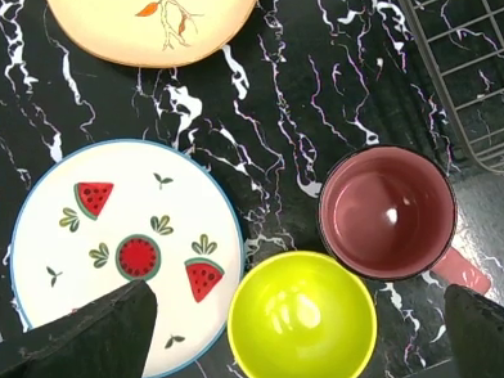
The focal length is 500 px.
If every pixel's x were replaced by width minus x, which side would the round white plate seen at 126,210 land on, right or left?
Right

Answer false or true: in the wrist camera view, the gripper is to the left of the pink mug.
True

